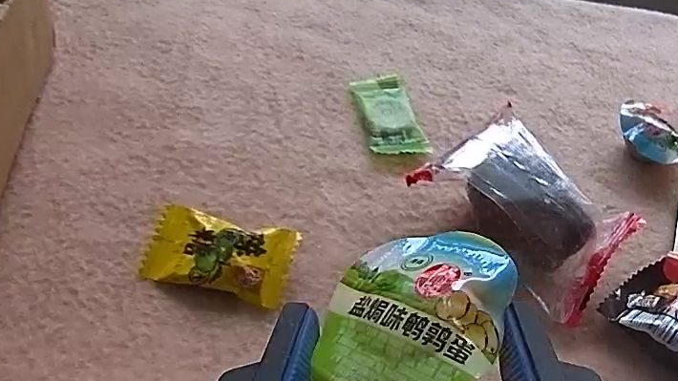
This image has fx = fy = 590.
gripper opening for the yellow candy at [220, 253] (millimeters) = 23
closer to camera (the green candy at [387, 115] vs the yellow candy at [220, 253]) = yellow candy
the green egg-shaped snack pack at [411, 344] distance to camera (millimeters) = 106
